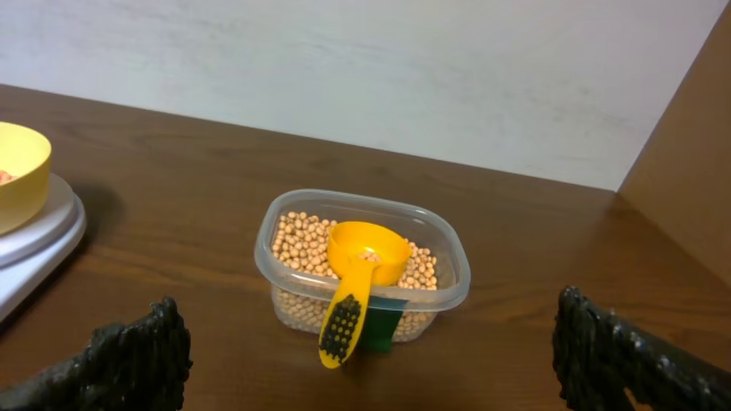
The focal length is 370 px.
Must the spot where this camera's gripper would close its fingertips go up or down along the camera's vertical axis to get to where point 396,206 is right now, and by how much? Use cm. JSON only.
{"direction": "up", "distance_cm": 3.3}

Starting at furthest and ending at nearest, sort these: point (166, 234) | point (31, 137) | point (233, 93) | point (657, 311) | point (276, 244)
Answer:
point (233, 93)
point (657, 311)
point (166, 234)
point (31, 137)
point (276, 244)

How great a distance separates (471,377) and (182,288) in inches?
9.46

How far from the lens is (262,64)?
0.55m

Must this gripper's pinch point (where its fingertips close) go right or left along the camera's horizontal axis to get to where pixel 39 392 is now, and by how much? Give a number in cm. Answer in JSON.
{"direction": "left", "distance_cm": 5.0}

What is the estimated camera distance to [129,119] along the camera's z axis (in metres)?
0.53

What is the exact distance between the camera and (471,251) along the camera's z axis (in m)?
0.43

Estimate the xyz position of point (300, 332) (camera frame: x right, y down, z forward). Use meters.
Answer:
(-0.047, 0.100, 0.288)

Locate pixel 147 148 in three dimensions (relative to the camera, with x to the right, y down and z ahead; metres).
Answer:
(-0.275, -0.070, 0.474)

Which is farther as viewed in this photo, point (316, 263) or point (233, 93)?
point (233, 93)

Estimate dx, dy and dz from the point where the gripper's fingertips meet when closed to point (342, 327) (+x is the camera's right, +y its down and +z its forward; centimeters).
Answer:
(-1.0, 3.1, 10.3)

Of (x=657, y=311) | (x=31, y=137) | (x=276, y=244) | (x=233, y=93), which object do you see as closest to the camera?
(x=276, y=244)

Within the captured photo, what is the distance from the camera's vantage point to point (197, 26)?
0.52m

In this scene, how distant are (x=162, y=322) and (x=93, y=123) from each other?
0.54 metres

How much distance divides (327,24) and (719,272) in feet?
2.13

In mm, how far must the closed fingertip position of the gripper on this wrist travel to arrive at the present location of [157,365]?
48

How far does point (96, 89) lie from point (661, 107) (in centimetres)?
91.4

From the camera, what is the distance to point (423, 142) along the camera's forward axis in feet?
2.07

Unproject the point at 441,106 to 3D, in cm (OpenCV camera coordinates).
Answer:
(12.9, -15.7, 60.1)

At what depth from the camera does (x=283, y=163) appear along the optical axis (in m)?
0.52

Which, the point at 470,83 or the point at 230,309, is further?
the point at 470,83

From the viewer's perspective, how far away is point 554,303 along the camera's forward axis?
38.3 centimetres

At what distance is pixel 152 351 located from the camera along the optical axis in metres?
0.08

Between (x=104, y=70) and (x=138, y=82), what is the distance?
0.157 feet

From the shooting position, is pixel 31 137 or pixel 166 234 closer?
pixel 31 137

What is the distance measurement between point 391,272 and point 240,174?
0.28m

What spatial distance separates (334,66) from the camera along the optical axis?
21.96 inches
